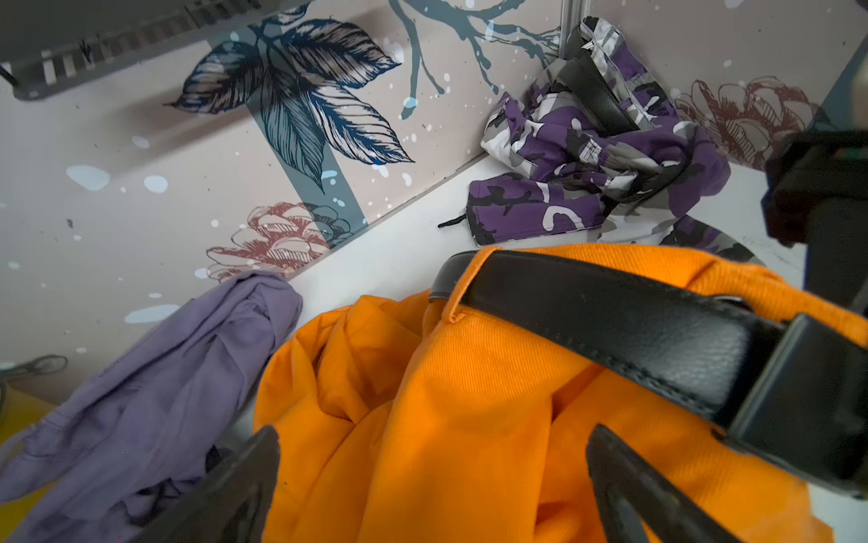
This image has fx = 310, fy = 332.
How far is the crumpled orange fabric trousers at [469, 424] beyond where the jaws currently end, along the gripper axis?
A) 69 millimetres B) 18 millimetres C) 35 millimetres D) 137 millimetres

C) 35 millimetres

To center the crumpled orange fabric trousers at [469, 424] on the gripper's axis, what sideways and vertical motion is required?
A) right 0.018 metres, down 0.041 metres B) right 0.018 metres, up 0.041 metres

A) right 0.018 metres, down 0.041 metres

